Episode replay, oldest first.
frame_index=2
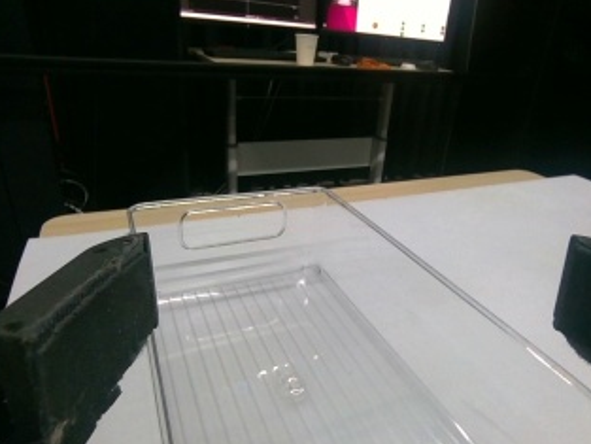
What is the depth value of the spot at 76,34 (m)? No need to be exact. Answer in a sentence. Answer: Relative to the camera, the spot at 76,34 sits at a depth of 1.3 m.
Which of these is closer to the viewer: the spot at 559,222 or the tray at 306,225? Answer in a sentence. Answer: Looking at the spot at 559,222 and the tray at 306,225, what sits nearer the lens is the tray at 306,225.
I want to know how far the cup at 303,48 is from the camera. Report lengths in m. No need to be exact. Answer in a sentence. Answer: The z-distance from the camera to the cup at 303,48 is 1.3 m.
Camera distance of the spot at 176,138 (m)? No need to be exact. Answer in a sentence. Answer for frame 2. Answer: From the lens, the spot at 176,138 is about 1.4 m away.
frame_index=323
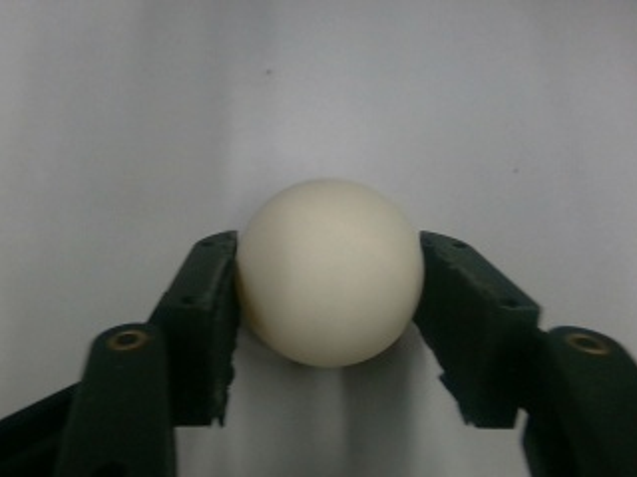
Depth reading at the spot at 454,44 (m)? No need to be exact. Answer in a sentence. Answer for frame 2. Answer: Along the camera's viewing axis, the spot at 454,44 is 1.7 m out.
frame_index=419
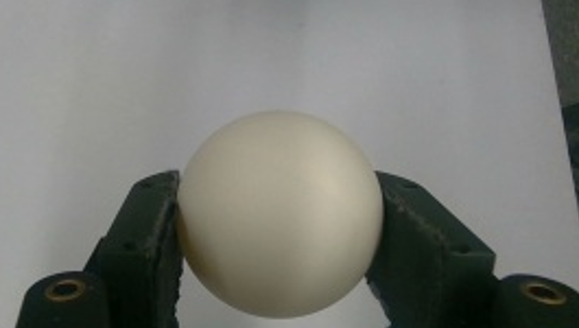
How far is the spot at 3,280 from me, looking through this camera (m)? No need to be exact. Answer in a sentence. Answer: Measured from the camera, the spot at 3,280 is 0.2 m away.
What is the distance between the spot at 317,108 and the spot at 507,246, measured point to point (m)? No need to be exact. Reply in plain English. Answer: Straight-line distance, the spot at 317,108 to the spot at 507,246: 0.1 m.
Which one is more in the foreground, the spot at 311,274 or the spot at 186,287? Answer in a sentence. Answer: Between the spot at 311,274 and the spot at 186,287, the one more in the foreground is the spot at 311,274.
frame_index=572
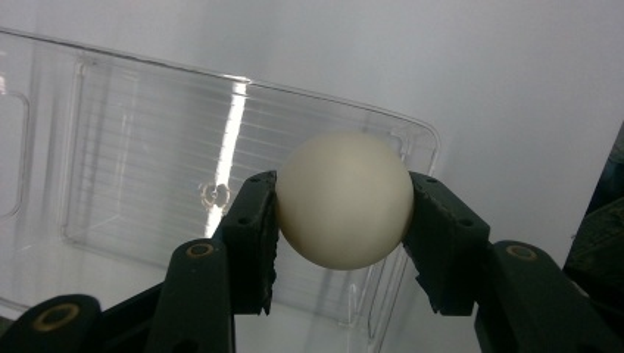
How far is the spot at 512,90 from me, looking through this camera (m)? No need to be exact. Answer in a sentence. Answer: Looking through the camera, the spot at 512,90 is about 0.2 m away.
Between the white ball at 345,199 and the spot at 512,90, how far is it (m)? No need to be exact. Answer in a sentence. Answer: Between the spot at 512,90 and the white ball at 345,199, the distance is 0.2 m.
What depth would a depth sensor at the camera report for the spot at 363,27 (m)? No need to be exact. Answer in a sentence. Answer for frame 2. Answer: Relative to the camera, the spot at 363,27 sits at a depth of 1.6 m.
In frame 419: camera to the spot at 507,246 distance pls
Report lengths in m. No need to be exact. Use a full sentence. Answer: The distance from the camera to the spot at 507,246 comes out to 0.2 m.
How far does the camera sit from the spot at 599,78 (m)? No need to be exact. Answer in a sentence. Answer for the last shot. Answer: Measured from the camera, the spot at 599,78 is 0.2 m away.
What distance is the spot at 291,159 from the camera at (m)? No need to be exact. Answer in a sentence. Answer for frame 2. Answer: Measured from the camera, the spot at 291,159 is 2.0 m away.
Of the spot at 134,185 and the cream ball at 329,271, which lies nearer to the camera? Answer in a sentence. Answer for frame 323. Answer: Between the spot at 134,185 and the cream ball at 329,271, the lens is nearest to the cream ball at 329,271.
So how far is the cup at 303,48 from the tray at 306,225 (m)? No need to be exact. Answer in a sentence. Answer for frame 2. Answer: The Euclidean distance from the cup at 303,48 to the tray at 306,225 measures 1.1 m.
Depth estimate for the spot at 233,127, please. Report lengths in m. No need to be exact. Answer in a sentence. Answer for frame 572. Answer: The estimated depth of the spot at 233,127 from the camera is 0.2 m.
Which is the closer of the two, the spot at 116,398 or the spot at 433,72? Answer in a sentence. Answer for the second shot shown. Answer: Of the two, the spot at 116,398 and the spot at 433,72, the one nearest the camera is the spot at 116,398.
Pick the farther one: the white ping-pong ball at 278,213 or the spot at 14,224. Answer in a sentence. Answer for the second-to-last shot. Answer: Given the white ping-pong ball at 278,213 and the spot at 14,224, the farther one from the lens is the spot at 14,224.
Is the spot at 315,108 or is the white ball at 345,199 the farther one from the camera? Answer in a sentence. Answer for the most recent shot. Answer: Of the spot at 315,108 and the white ball at 345,199, the one with the larger depth is the spot at 315,108.
